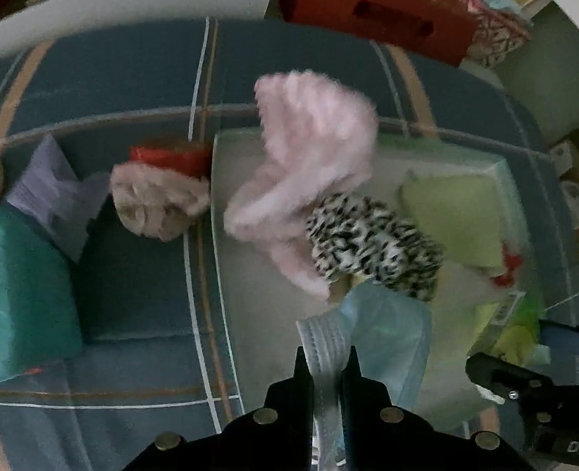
Prompt: Out of the spot at (417, 38) and the spot at (208, 55), which one is the farther away?
Response: The spot at (417, 38) sits farther back.

Prompt: depth from camera for the spot at (198, 346)
In millimetres, please.
Response: Maybe 184 millimeters.

Prompt: I need to know which of the spot at (404, 235) and the spot at (326, 416) is farther from the camera.
Response: The spot at (404, 235) is deeper.

